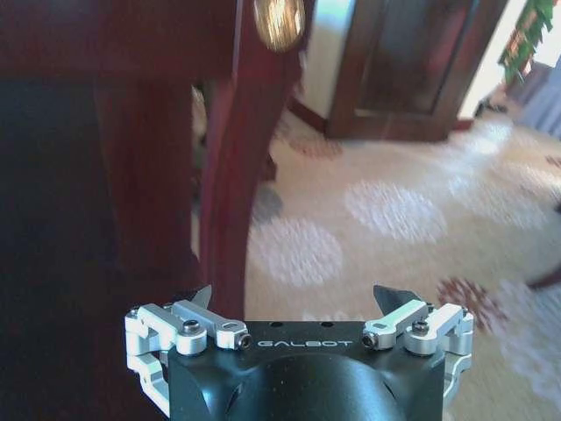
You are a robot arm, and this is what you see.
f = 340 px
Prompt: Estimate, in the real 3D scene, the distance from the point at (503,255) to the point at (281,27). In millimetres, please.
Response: 1373 mm

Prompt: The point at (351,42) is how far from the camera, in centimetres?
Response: 170.8 cm

